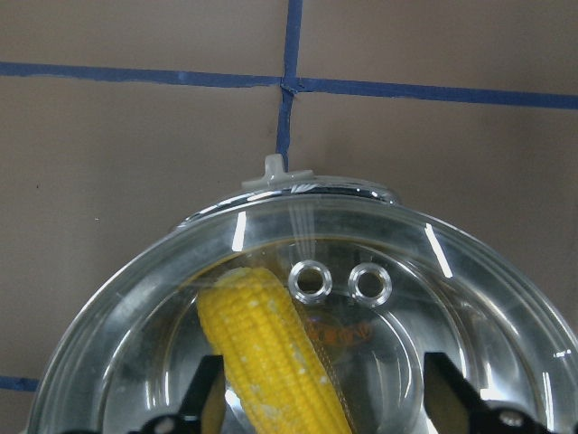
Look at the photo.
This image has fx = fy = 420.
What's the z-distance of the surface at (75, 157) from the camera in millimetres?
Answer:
311 mm.
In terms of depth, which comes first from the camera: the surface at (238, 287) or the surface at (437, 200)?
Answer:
The surface at (238, 287).
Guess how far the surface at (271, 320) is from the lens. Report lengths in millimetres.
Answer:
217 mm.
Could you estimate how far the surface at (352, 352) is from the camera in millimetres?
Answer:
269 mm.
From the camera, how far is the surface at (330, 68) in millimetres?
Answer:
301 mm.
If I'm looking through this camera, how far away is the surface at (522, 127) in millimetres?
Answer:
297 mm.
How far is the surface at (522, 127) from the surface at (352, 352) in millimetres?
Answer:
197 mm.
